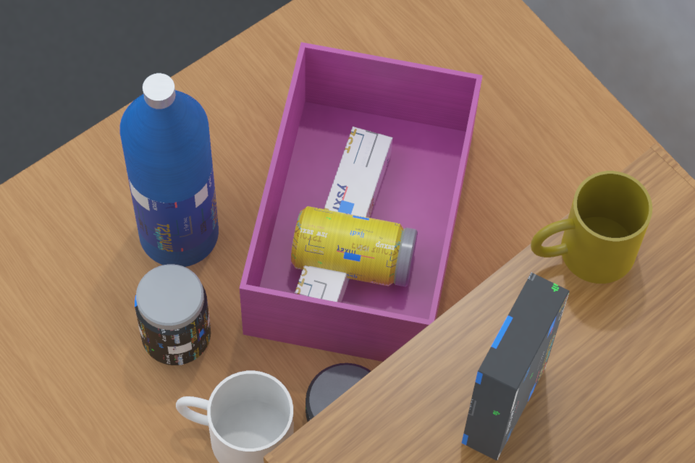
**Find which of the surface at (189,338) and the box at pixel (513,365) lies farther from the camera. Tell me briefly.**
I'd go with the surface at (189,338).

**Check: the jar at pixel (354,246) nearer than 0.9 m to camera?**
No.

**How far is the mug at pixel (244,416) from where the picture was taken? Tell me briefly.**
I'd estimate 1.92 m.

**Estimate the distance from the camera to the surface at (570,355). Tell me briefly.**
1.66 m or so.

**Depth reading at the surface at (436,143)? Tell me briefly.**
Approximately 2.08 m.

